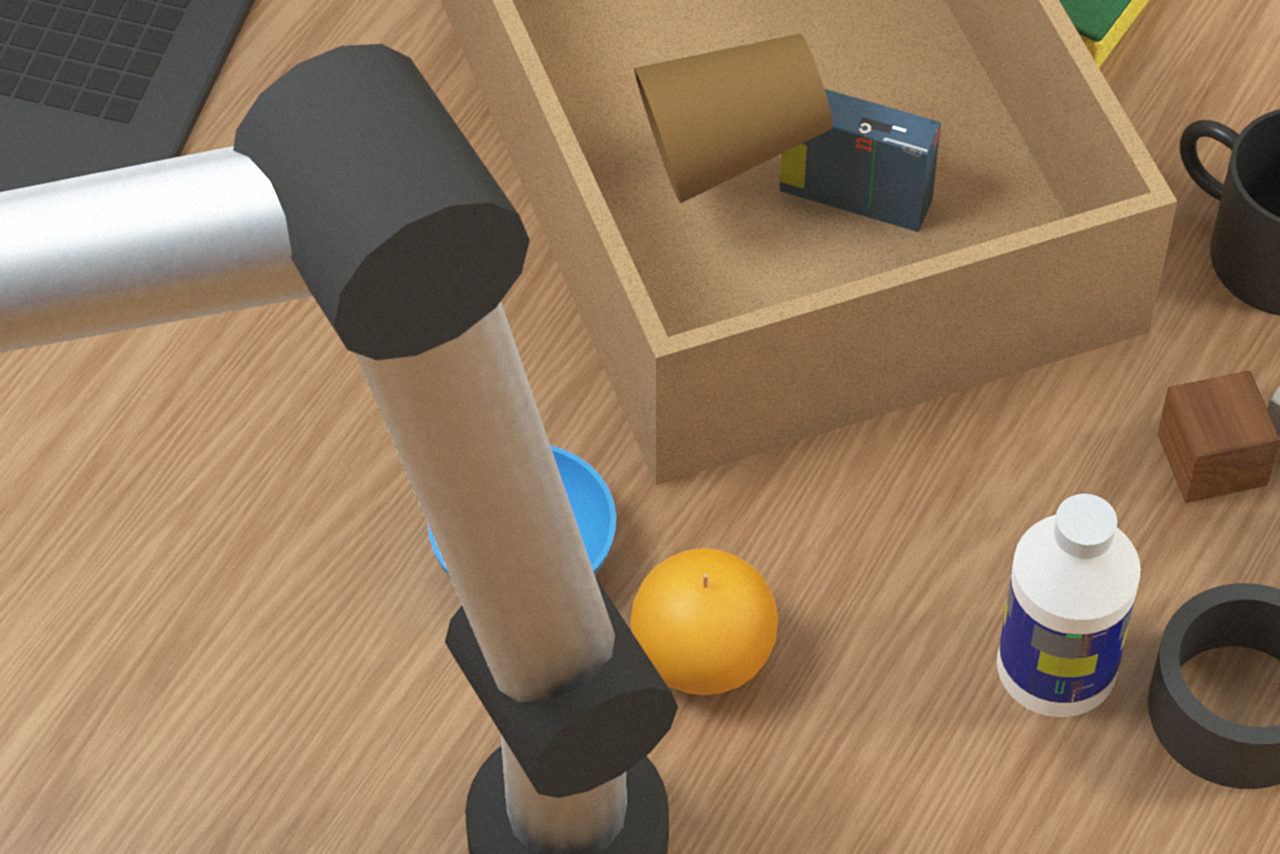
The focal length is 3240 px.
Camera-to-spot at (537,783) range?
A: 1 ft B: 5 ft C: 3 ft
B: 5 ft
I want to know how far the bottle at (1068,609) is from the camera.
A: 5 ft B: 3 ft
A: 5 ft
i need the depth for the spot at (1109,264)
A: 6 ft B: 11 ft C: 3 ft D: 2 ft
A: 6 ft
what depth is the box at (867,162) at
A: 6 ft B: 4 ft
A: 6 ft
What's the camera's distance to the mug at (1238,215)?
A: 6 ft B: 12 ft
A: 6 ft
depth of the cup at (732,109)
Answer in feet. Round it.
6 ft
